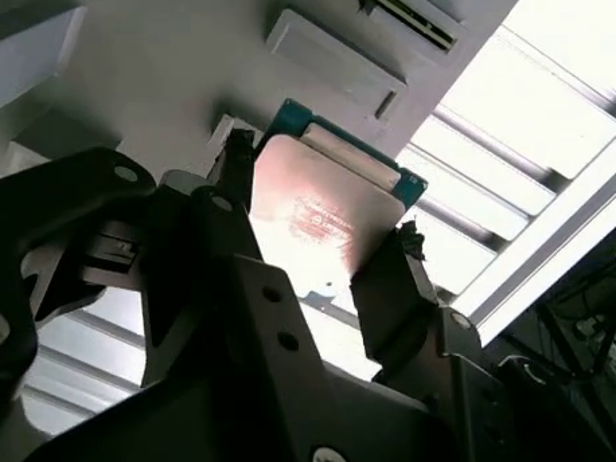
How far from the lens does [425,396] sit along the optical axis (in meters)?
0.099

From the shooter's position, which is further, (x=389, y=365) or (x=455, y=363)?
(x=389, y=365)

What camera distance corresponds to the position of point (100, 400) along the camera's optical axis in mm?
336

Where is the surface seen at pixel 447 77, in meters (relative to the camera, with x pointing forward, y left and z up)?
(0.222, -0.056, 0.062)

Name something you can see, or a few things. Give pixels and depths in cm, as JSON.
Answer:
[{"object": "cpu", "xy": [323, 200], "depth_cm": 14.3}]

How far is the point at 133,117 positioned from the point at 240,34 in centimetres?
5.9

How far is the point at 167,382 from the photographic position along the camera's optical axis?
73 millimetres

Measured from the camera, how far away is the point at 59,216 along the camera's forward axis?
86mm

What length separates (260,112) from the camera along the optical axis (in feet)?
0.751

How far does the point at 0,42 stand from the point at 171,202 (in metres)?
0.091

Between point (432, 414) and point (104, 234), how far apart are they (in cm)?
6.8

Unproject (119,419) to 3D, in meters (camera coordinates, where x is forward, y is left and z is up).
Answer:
(0.063, 0.023, -0.023)

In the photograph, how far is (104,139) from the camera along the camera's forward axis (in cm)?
23.5

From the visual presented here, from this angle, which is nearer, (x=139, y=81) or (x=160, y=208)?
(x=160, y=208)

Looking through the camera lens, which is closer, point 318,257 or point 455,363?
point 455,363

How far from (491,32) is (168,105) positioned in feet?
0.439

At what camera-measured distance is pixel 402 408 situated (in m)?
0.087

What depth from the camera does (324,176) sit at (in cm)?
13.9
